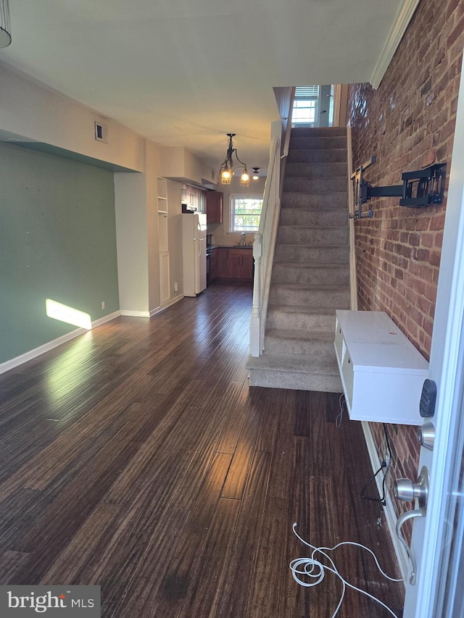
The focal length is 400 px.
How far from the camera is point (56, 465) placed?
2.43 m

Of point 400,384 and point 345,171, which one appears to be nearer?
point 400,384

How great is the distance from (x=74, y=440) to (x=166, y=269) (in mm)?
4414

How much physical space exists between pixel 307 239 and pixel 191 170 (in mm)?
2849

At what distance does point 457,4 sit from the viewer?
1470mm

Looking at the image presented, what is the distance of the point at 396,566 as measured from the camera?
1.75m

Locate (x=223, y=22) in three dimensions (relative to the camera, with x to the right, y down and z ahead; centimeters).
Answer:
(-5, -172, 240)

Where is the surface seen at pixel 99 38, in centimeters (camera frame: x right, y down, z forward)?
(-86, -176, 261)

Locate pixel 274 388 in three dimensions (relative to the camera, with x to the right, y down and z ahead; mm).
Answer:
(382, 718, 3609)

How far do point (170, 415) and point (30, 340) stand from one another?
208 cm

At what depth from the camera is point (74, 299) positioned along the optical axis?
16.5 feet

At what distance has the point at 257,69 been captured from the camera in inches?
122

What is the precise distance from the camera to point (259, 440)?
9.02 ft

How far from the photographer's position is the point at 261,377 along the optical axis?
11.9 feet

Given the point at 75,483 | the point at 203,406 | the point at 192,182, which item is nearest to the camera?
the point at 75,483

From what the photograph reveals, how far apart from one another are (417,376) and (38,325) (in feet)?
13.0

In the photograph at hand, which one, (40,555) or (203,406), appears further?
(203,406)

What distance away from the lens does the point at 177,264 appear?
7.42 meters

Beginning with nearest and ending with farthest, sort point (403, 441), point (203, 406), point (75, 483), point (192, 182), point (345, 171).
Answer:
point (403, 441)
point (75, 483)
point (203, 406)
point (345, 171)
point (192, 182)

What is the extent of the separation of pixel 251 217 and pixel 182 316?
4.74m

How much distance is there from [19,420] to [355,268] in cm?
331

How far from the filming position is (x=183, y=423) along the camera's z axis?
2959 mm

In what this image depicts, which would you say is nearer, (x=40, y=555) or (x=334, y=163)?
(x=40, y=555)
